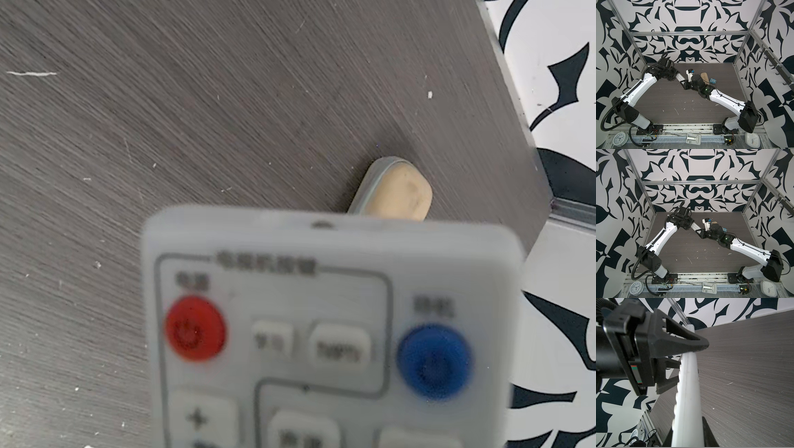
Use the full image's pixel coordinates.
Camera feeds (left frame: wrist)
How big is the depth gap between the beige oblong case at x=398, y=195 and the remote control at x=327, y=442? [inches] 13.9 in
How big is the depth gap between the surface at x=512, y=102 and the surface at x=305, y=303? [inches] 20.7 in
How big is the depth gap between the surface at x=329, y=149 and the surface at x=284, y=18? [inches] 2.4 in
